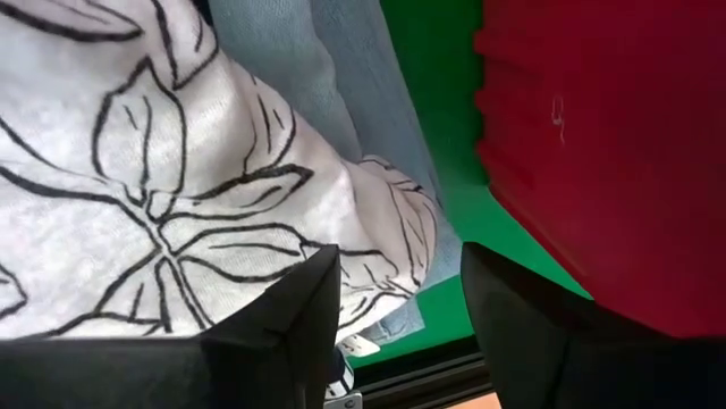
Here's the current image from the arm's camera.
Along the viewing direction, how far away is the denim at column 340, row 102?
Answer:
0.133 metres
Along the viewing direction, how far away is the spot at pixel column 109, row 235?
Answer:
0.099 metres
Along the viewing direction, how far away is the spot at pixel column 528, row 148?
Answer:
0.177 metres
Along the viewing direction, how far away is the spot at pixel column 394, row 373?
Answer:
0.317 metres
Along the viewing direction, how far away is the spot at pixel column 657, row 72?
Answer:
0.103 metres
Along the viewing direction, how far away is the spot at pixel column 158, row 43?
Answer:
0.076 metres
